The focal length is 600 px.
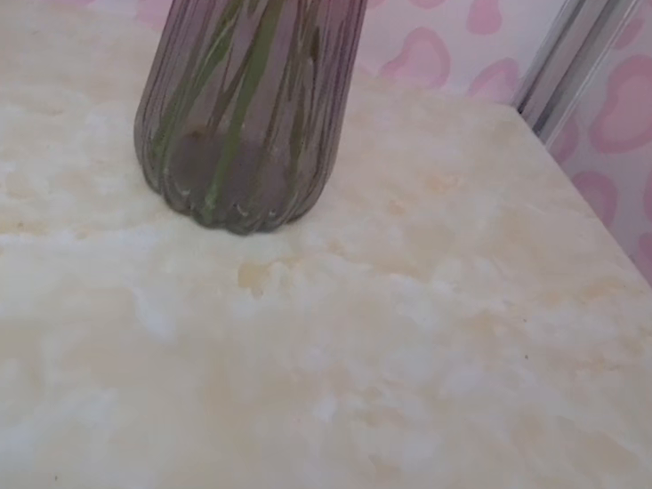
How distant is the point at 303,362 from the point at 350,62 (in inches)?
4.87

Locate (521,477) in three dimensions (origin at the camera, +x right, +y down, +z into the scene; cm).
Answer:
(7.0, 8.1, 24.2)

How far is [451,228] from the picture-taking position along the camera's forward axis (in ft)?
1.163

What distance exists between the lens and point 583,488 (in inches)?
9.84

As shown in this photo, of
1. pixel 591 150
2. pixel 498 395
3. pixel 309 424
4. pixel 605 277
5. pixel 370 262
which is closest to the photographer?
pixel 309 424

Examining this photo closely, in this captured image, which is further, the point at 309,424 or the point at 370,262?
the point at 370,262

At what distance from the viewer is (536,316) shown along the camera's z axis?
32.0 cm

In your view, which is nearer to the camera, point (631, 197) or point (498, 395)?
point (498, 395)

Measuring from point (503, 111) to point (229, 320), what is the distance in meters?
0.350

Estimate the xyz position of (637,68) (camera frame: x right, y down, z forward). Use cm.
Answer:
(22.8, -12.6, 48.9)

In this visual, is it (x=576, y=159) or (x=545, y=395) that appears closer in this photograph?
(x=545, y=395)

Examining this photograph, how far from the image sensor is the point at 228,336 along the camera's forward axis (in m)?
0.238

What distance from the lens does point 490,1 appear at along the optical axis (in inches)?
19.88

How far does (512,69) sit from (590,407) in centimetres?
33.8

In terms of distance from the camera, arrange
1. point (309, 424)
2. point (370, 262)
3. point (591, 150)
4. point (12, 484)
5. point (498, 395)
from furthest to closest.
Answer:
point (591, 150) > point (370, 262) > point (498, 395) > point (309, 424) > point (12, 484)

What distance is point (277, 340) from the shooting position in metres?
0.245

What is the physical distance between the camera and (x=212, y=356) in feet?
0.744

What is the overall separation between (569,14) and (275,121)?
36.3cm

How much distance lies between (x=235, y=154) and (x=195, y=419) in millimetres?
109

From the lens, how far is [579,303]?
0.342m

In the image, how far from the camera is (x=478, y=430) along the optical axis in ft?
0.823

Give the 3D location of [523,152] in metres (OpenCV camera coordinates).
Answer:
(0.138, -0.064, 0.460)

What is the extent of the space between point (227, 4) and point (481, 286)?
183 millimetres
